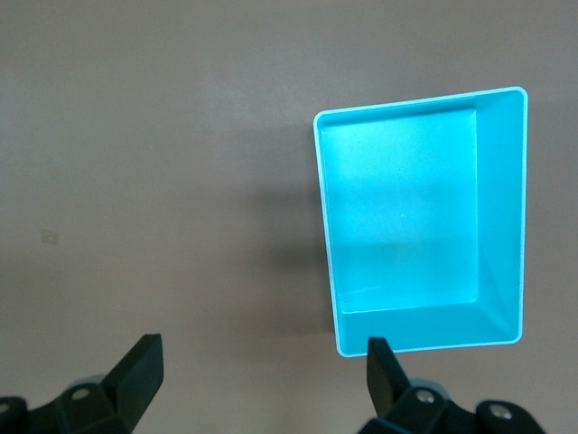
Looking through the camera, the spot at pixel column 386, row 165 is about 19.9 inches away.
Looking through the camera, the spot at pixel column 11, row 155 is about 20.9 inches away.
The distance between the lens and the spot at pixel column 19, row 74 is 19.9 inches.
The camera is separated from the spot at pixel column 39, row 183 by 21.2 inches.
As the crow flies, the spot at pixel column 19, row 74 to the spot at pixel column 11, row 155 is 4.7 inches.
